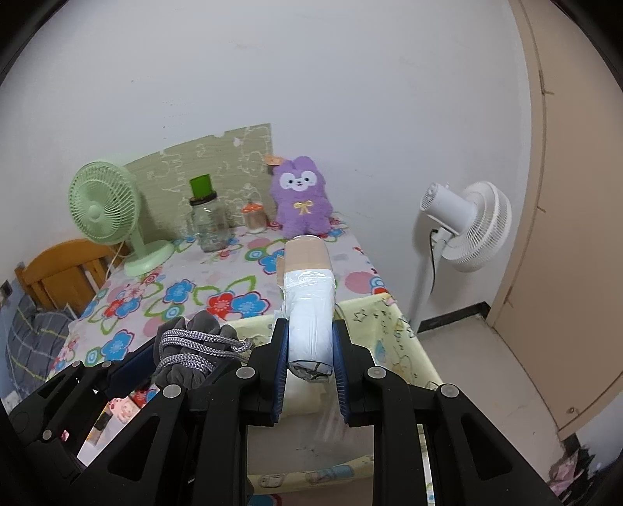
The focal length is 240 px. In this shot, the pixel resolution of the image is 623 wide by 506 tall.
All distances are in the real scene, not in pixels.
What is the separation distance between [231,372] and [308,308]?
5.6 centimetres

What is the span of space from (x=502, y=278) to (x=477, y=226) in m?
0.720

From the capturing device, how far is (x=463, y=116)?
567 mm

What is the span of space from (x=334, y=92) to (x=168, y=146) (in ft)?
1.591

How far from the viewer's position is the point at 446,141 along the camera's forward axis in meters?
0.618

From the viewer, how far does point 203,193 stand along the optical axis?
0.504 metres

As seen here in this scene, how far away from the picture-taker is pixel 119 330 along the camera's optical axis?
35.3 cm

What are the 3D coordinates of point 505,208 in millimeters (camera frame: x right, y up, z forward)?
(523, 158, 468)

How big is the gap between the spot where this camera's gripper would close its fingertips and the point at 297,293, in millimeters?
24

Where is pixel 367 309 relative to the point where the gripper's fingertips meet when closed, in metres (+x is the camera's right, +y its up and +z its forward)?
(0.058, -0.007, 0.107)

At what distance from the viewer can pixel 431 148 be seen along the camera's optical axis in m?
0.632

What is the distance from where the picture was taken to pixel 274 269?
0.475 m

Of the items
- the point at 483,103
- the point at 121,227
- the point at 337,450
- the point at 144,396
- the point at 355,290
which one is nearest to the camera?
the point at 337,450

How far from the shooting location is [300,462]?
0.574ft

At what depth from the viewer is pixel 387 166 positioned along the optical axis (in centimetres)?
65.6

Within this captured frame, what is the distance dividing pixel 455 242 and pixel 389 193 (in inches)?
10.01

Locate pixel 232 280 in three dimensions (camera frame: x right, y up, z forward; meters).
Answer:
(-0.153, -0.026, 0.459)

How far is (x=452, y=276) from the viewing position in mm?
951

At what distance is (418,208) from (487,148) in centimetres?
39.5

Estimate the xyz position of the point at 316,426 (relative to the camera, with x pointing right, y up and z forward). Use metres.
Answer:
(0.007, -0.164, 0.207)

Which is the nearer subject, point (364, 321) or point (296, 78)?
point (364, 321)

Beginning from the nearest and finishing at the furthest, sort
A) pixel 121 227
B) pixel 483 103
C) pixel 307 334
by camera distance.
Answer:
pixel 307 334
pixel 121 227
pixel 483 103

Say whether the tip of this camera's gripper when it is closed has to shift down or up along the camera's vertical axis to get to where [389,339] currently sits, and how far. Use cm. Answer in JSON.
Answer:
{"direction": "down", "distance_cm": 3.6}

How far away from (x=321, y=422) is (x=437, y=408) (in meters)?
0.191

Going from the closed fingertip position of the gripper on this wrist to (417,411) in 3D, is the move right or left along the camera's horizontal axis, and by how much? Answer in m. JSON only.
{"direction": "right", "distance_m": 0.034}

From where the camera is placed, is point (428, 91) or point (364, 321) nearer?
point (364, 321)

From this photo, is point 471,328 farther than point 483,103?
Yes
